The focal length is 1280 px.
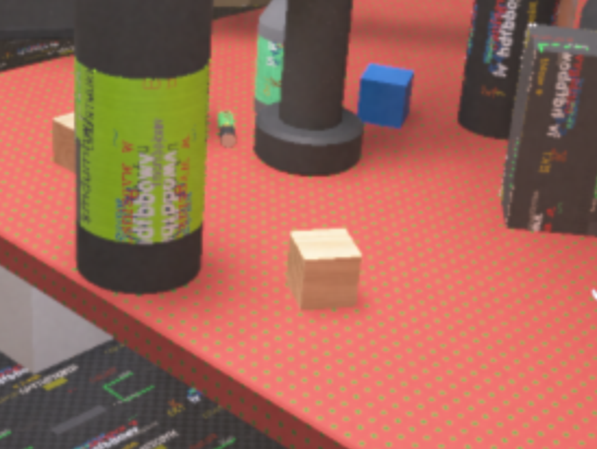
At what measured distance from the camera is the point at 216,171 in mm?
1056

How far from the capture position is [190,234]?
0.873m

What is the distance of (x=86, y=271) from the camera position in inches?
34.66

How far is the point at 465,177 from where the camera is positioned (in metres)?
1.081

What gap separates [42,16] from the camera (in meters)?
2.804

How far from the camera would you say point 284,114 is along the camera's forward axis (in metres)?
1.062

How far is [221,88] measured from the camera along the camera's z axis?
1.219 meters

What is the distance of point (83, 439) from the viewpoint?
2242 millimetres

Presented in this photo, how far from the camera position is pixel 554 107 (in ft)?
3.126
